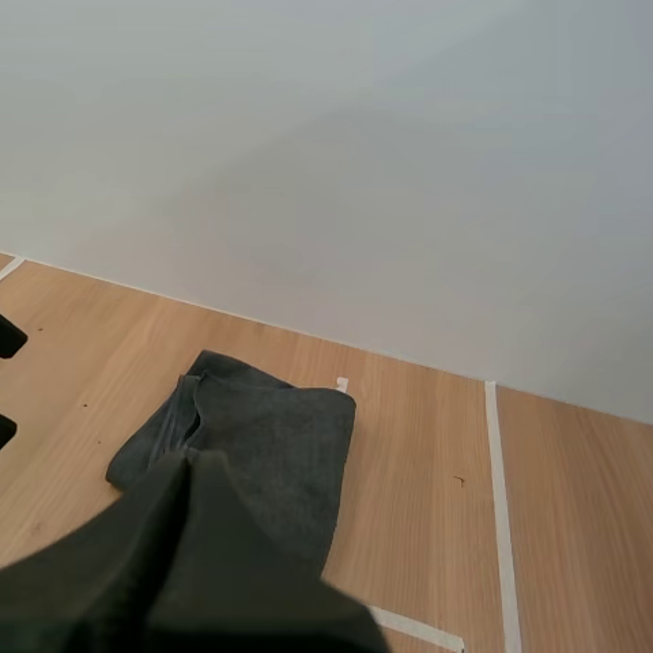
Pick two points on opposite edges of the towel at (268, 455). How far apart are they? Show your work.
Actual size ≈ 18.3 cm
Edge pixels: (158, 409), (340, 486)
Apparent size = √((340 - 158)² + (486 - 409)²) = 198 px
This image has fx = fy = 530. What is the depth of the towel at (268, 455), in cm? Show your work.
Distance = focal length · actual size / apparent size = 530 · 18.3 / 198 = 49.0 cm
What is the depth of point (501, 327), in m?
0.560
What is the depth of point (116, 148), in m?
0.563
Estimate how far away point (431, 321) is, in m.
0.580
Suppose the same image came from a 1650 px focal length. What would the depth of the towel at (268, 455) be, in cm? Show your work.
Distance = focal length · actual size / apparent size = 1650 · 18.3 / 198 = 152.5 cm
